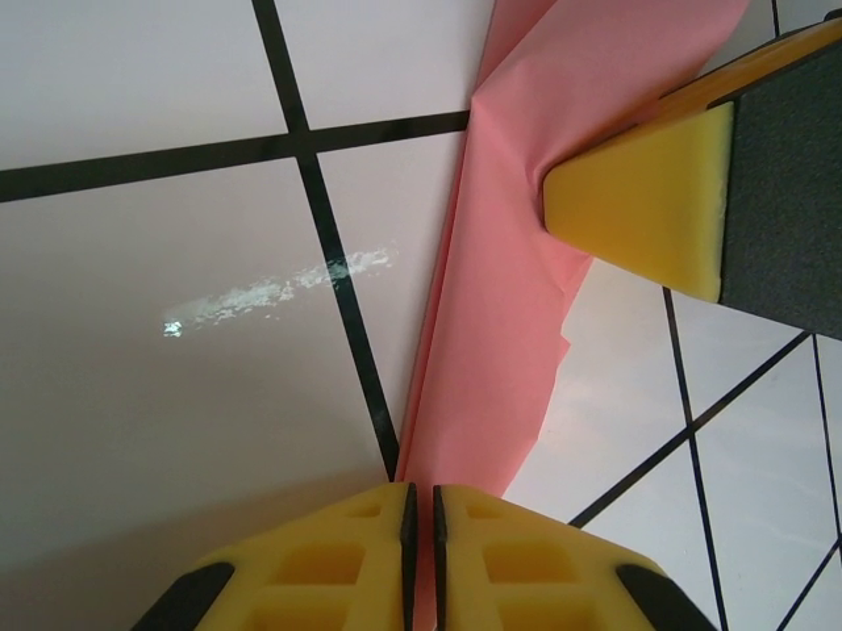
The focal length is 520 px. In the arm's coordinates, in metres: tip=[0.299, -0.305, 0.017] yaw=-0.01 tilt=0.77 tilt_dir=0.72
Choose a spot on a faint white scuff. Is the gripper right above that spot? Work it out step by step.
Faint white scuff: pixel (265, 295)
Where the gripper would land: (416, 503)
Offset right in the image ≈ -0.027 m
Offset up in the image ≈ 0.038 m
Image right, in the arm's axes = (cos(yaw), sin(yaw)) = (cos(-0.01), sin(-0.01)) = (1.000, -0.010)
Image up, in the arm's axes = (-sin(yaw), cos(yaw)) = (0.010, 1.000)
Move = offset right × image right + offset up × image up = -0.027 × (1.000, -0.010) + 0.038 × (0.010, 1.000) = (-0.027, 0.038) m
Target = tip + move = (0.299, -0.305) + (-0.027, 0.038) = (0.272, -0.267) m
Distance to move = √((-0.027)² + 0.038²) = 0.047 m
Lined up (within 0.02 m)? 0.047 ≥ 0.02, so no
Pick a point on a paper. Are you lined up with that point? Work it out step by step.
Paper: pixel (571, 69)
Where the gripper would land: (416, 503)
Offset right in the image ≈ 0.029 m
Offset up in the image ≈ 0.084 m
Image right, in the arm's axes = (cos(yaw), sin(yaw)) = (cos(-0.01), sin(-0.01)) = (1.000, -0.010)
Image up, in the arm's axes = (-sin(yaw), cos(yaw)) = (0.010, 1.000)
Move = offset right × image right + offset up × image up = 0.029 × (1.000, -0.010) + 0.084 × (0.010, 1.000) = (0.030, 0.084) m
Target = tip + move = (0.299, -0.305) + (0.030, 0.084) = (0.329, -0.221) m
Distance to move = √(0.030² + 0.084²) = 0.089 m
Lined up (within 0.02 m)? 0.089 ≥ 0.02, so no
